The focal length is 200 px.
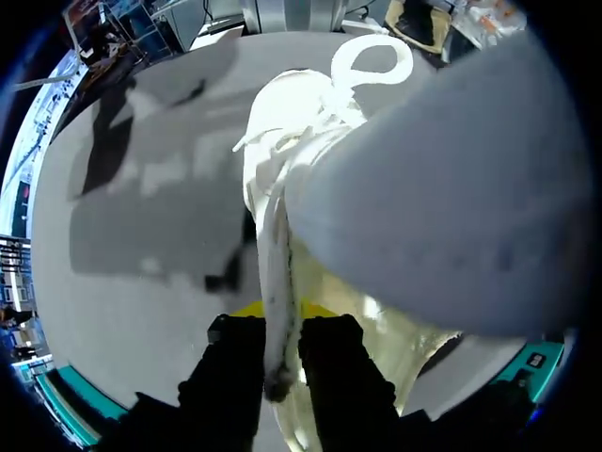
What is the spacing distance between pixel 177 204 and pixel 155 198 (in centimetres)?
3.2

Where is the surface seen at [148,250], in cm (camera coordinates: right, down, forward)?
(-14.7, 2.7, 16.2)

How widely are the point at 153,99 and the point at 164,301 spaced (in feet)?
0.873

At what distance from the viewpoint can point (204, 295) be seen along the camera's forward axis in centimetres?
15.7

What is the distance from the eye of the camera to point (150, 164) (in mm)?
174

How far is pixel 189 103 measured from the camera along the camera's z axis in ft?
0.604

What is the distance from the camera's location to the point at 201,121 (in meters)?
0.179

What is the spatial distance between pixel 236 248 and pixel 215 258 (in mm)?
21

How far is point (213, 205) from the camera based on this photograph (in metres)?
0.167

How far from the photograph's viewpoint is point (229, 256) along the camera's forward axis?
161mm

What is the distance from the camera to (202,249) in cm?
16.2

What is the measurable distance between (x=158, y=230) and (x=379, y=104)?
0.270 m

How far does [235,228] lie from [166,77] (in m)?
0.270

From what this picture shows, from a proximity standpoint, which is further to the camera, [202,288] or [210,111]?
[210,111]

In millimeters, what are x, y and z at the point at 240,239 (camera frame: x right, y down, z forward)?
(-44, 13, 163)

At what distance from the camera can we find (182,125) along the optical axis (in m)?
0.180

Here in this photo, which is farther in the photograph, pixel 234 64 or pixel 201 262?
pixel 234 64

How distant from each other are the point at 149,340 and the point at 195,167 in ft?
0.647

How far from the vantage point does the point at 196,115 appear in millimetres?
181

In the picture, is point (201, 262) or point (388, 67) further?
point (388, 67)

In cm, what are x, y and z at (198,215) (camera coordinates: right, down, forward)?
(-8.5, -0.8, 16.6)
